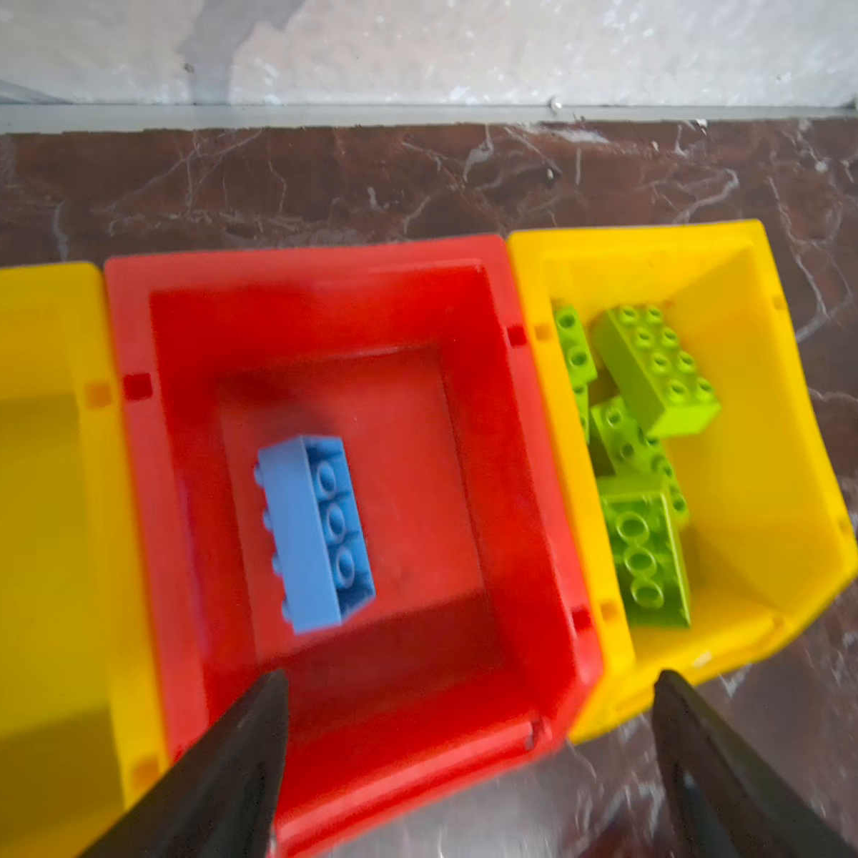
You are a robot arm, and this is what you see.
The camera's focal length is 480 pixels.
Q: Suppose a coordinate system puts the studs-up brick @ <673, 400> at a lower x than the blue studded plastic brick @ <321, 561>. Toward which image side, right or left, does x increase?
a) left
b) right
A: a
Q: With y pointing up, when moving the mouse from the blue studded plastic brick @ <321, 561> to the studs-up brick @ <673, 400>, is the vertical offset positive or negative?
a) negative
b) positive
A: b
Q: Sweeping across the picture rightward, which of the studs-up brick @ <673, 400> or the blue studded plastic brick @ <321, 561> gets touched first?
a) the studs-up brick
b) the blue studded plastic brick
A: b
